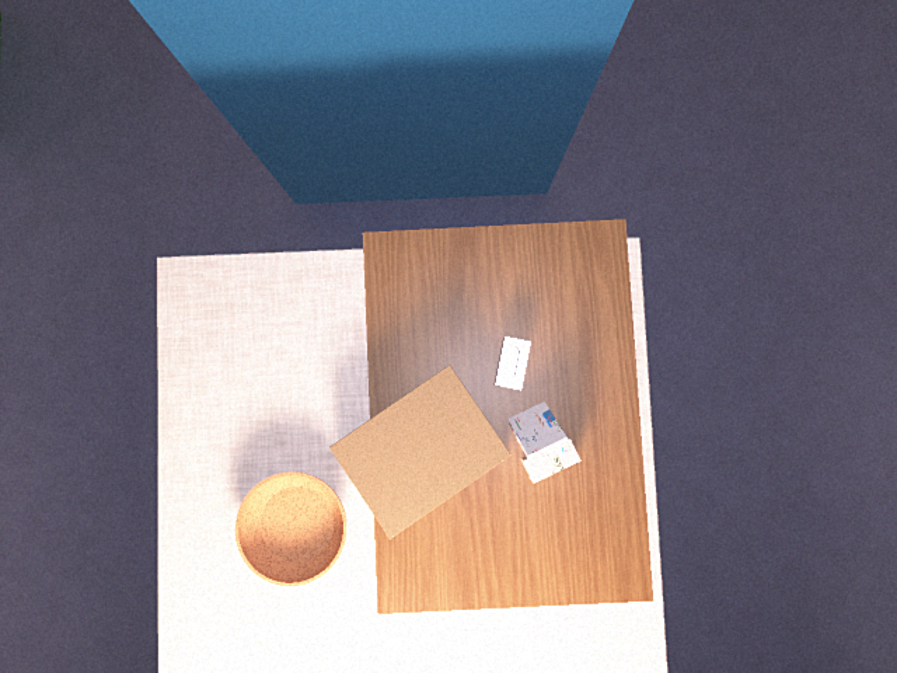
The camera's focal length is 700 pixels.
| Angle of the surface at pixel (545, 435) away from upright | 43° |
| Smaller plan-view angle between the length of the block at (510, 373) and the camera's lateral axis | 78° |
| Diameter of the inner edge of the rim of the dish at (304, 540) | 13.6 cm |
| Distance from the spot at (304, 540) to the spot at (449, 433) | 24.7 cm |
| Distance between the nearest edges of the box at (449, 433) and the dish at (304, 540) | 2.8 cm |
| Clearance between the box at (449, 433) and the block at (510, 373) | 3.5 cm |
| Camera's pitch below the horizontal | 85° |
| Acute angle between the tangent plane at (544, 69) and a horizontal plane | 90° |
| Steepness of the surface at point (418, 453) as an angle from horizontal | 0° |
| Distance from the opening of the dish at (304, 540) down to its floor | 3.6 cm |
